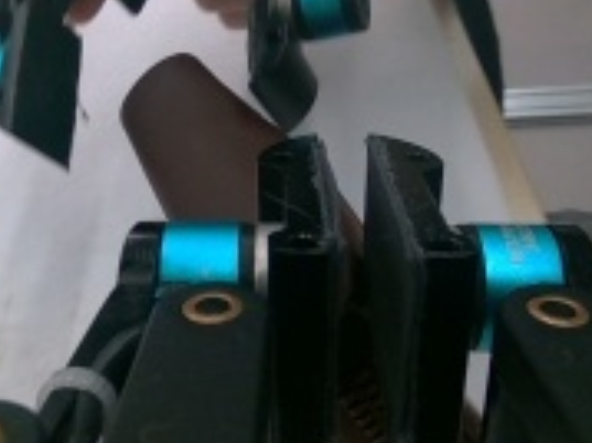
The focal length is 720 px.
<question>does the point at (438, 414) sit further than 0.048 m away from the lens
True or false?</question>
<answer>true</answer>
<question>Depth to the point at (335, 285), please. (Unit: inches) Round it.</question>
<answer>3 in</answer>
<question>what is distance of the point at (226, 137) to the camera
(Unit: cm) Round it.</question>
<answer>16 cm</answer>
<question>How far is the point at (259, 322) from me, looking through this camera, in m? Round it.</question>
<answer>0.07 m</answer>
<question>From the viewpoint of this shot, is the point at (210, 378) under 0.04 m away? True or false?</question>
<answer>false</answer>
